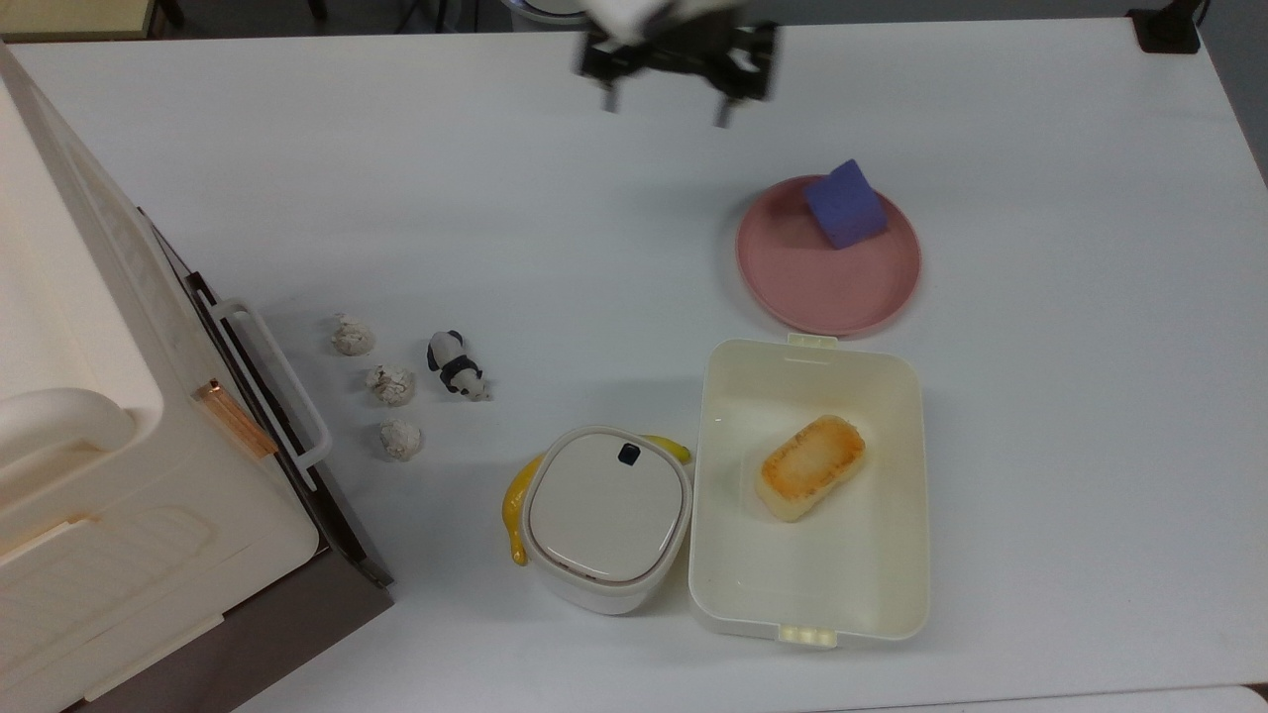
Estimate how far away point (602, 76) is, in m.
0.681
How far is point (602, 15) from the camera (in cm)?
53.2
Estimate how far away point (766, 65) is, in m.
0.647
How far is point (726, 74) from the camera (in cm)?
66.8
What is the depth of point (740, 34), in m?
0.638
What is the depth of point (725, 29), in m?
0.601
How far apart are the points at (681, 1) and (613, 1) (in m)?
0.046
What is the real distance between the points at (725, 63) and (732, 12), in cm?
7.8
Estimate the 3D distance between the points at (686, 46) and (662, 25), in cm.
2.3
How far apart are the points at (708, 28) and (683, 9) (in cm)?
2.7
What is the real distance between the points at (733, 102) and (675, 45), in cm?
11.1
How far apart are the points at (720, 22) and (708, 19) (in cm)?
1.3
